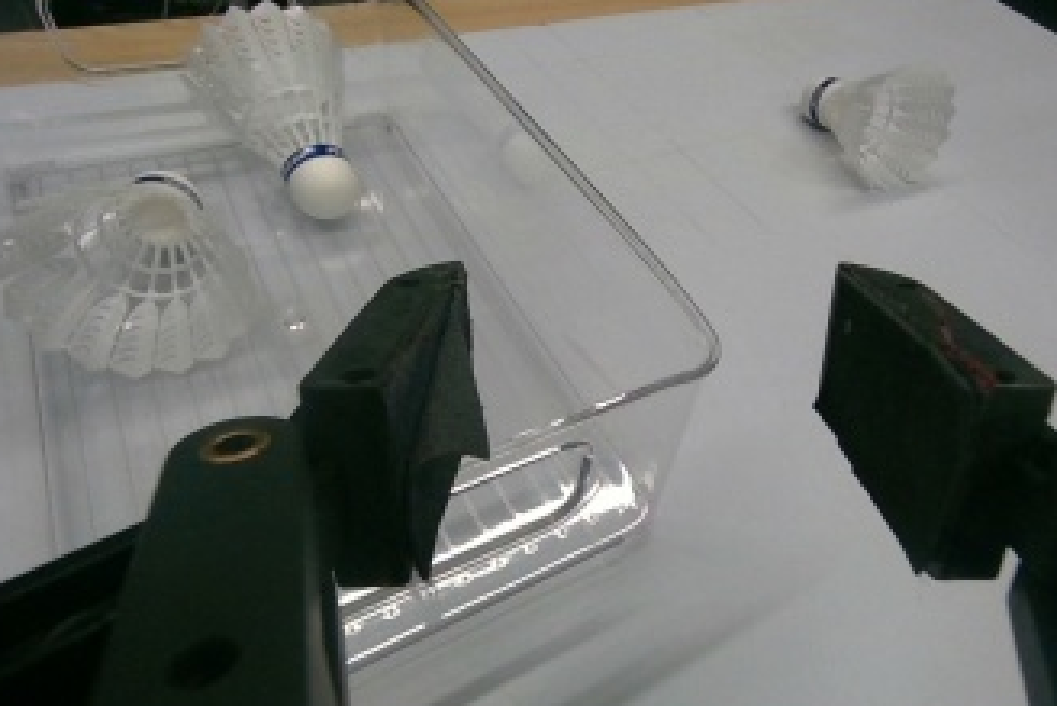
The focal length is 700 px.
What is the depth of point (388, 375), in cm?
7.9
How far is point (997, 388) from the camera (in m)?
0.077
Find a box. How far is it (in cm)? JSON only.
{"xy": [66, 111], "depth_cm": 31.1}
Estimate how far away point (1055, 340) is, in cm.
30.8
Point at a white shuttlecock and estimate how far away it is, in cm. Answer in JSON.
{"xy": [265, 78], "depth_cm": 26.5}
